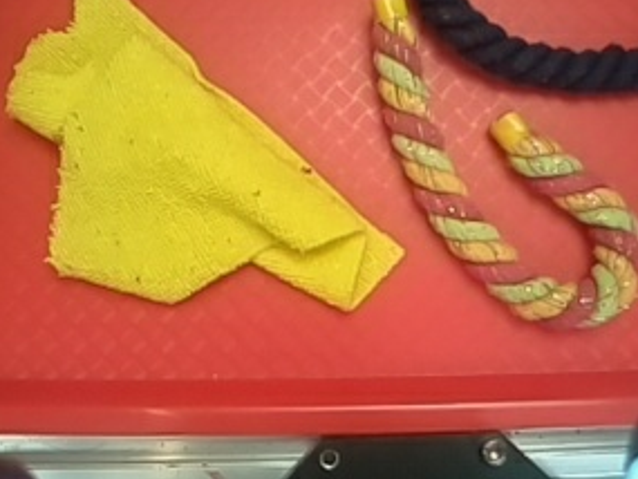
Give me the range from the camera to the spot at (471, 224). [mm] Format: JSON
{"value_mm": 285}
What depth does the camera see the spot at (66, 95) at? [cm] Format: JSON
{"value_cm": 28}
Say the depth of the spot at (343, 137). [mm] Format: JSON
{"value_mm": 292}
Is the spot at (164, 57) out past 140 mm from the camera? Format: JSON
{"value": true}
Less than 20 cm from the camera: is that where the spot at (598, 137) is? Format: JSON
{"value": false}
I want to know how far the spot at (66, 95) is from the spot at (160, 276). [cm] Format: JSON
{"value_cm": 8}
